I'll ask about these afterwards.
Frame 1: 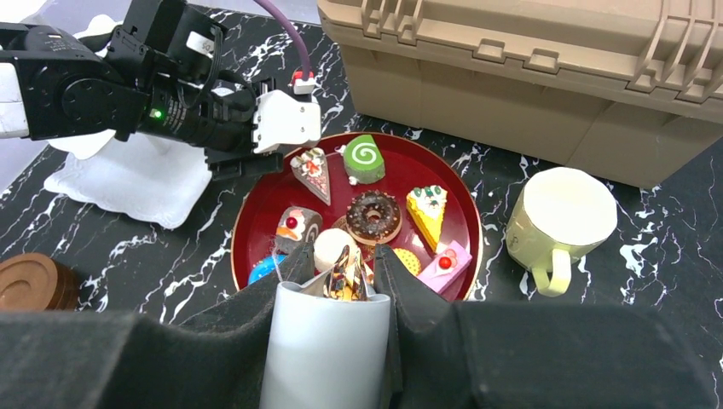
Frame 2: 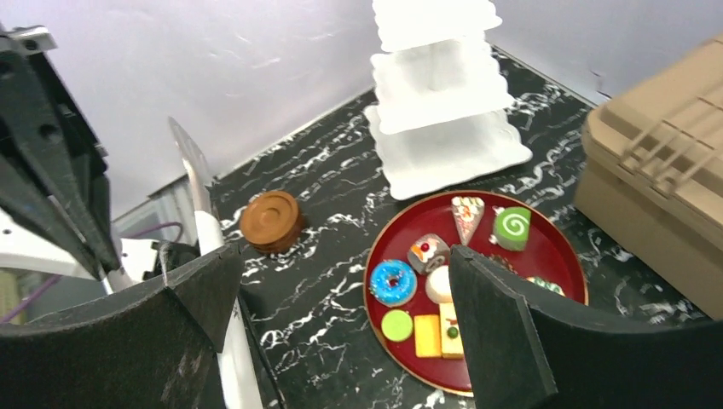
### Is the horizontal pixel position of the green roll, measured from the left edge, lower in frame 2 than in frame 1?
no

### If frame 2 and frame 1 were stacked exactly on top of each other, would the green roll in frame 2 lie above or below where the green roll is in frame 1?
below

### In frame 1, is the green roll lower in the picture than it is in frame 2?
no

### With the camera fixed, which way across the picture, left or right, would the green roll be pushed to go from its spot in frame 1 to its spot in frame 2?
right

